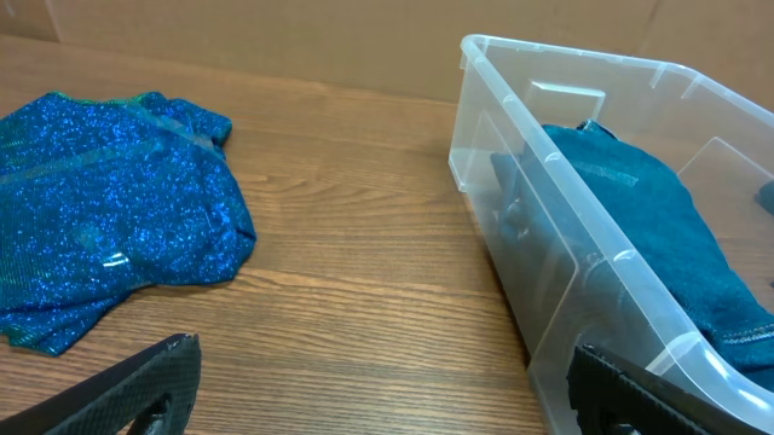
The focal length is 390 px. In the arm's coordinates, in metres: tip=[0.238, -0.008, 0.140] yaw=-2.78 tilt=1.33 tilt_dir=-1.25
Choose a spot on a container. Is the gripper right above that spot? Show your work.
Container: at (536, 85)
Where the gripper would land: below the picture
Offset right in the picture ≈ 0.171 m
Offset up in the picture ≈ 0.373 m
Picture right, in the arm's axes = (cos(yaw), sin(yaw)) = (cos(-2.78), sin(-2.78)) = (-0.935, -0.354)
Picture up, in the arm's axes = (-sin(yaw), cos(yaw)) = (0.354, -0.935)
Move = offset right * picture right + offset up * picture up = 0.171 * (-0.935, -0.354) + 0.373 * (0.354, -0.935) = (-0.028, -0.409) m
Target = tip + move = (0.238, -0.008) + (-0.028, -0.409) = (0.210, -0.417) m
Length of the move = sqrt((-0.028)^2 + (-0.409)^2) = 0.410 m
Lined up (within 0.02 m)? 0.410 >= 0.02, so no
